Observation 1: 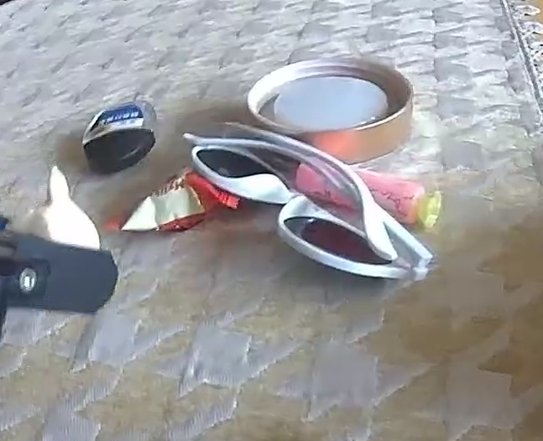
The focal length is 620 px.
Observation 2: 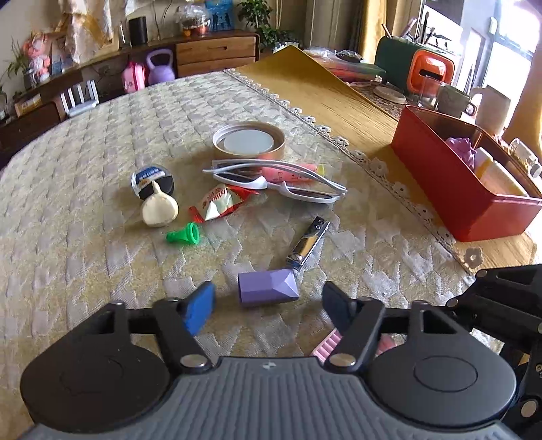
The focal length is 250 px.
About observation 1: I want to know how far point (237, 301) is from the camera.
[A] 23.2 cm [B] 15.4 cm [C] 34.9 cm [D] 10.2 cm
[A]
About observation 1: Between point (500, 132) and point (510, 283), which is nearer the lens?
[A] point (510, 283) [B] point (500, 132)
[A]
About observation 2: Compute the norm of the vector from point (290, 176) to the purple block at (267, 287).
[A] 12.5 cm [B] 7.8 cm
[A]
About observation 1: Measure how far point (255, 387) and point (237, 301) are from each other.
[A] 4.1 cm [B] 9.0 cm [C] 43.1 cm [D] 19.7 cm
[A]
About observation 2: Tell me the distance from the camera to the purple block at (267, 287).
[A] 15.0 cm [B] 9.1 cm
[A]
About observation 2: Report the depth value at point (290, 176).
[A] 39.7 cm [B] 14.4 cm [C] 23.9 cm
[C]
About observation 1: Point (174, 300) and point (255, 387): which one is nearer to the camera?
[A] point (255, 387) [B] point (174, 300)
[A]
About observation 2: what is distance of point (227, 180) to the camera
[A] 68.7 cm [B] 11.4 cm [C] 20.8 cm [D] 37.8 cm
[C]
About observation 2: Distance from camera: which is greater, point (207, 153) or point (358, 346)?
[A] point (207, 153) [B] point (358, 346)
[A]
